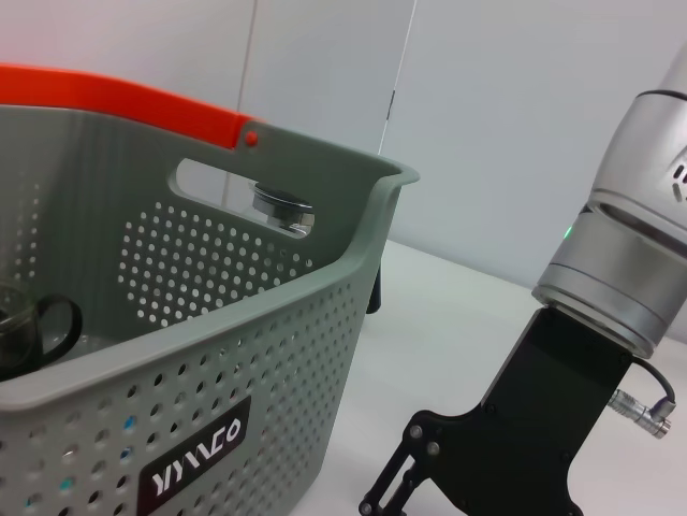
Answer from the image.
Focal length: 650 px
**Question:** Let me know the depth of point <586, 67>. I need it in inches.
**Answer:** 31.8 in

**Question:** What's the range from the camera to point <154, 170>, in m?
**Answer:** 0.441 m

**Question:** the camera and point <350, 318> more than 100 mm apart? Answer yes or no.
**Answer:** yes

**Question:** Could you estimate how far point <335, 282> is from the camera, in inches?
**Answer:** 10.5 in

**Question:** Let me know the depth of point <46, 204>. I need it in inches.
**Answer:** 17.2 in

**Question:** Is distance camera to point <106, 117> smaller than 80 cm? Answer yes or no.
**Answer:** yes

